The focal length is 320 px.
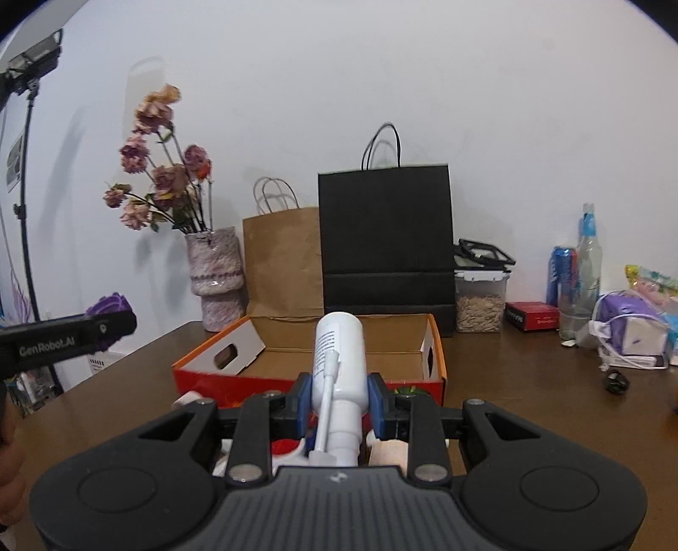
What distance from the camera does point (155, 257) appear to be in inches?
33.41

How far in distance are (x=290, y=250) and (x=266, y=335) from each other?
200mm

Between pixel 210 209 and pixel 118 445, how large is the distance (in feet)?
2.636

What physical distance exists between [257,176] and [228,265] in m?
0.231

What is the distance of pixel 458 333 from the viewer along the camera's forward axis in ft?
1.943

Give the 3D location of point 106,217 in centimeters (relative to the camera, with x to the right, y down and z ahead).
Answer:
(-83.3, -31.3, 86.2)

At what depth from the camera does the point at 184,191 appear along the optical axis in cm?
58.1

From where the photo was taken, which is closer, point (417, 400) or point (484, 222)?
point (417, 400)

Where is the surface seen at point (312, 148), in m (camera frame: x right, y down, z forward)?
(-0.065, -0.362, 0.662)

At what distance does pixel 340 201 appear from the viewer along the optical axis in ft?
1.904

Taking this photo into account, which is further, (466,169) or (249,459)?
(466,169)

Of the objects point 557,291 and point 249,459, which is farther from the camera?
point 557,291

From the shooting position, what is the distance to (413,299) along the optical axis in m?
0.585

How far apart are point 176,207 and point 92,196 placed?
674 millimetres

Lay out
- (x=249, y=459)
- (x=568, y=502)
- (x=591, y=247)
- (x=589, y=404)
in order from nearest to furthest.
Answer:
(x=568, y=502)
(x=249, y=459)
(x=589, y=404)
(x=591, y=247)

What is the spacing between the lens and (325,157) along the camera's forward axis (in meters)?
0.661

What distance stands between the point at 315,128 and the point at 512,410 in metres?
0.680

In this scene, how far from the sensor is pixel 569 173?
53.3 cm

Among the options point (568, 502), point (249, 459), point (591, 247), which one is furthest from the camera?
point (591, 247)

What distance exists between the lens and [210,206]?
2.464 feet

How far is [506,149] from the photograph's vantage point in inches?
22.12

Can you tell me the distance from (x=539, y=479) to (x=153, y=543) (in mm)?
71

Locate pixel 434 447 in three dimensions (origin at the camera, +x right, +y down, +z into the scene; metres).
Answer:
(0.022, 0.033, 0.066)
